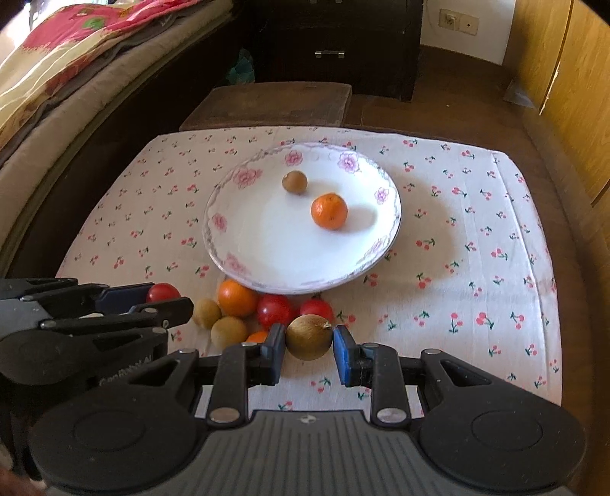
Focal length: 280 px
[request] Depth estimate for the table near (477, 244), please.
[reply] It's 9.7in away.
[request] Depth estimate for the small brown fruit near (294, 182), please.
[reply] It's 11.0in away.
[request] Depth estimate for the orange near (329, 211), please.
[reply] It's 9.8in away.
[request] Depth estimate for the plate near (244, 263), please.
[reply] It's 9.7in away.
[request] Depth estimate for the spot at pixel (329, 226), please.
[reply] It's 10.1in away.
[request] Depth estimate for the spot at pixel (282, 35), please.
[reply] It's 26.3in away.
